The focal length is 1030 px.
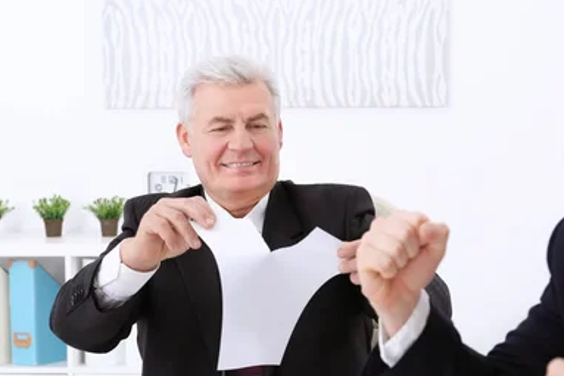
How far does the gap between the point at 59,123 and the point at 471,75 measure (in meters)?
1.52

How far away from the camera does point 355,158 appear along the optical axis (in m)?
3.73

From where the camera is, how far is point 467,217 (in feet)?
12.1

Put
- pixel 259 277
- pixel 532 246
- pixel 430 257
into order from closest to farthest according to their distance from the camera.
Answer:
pixel 430 257, pixel 259 277, pixel 532 246

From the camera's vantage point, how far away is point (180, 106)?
8.13ft

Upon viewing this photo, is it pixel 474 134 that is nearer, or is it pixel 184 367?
pixel 184 367

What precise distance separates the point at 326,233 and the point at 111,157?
5.72ft

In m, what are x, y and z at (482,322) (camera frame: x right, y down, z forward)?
(0.72, 0.48, 3.68)

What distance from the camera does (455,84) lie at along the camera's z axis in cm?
369

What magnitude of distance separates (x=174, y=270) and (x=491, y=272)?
1.70 m

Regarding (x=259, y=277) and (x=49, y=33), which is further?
(x=49, y=33)

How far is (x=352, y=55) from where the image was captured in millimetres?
3745

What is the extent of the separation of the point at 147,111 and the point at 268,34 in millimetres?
527

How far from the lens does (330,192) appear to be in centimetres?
247

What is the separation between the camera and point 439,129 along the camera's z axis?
3699 millimetres

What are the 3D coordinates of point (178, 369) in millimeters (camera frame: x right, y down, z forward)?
(-227, 398, 2260)

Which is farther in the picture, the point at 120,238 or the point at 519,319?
the point at 519,319

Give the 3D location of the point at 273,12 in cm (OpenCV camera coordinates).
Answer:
(-3, -64, 377)

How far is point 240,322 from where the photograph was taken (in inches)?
85.3

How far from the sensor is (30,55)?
12.8ft

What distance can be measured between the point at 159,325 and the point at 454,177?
169cm

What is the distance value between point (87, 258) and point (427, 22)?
1457 millimetres

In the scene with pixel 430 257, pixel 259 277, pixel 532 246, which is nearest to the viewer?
pixel 430 257
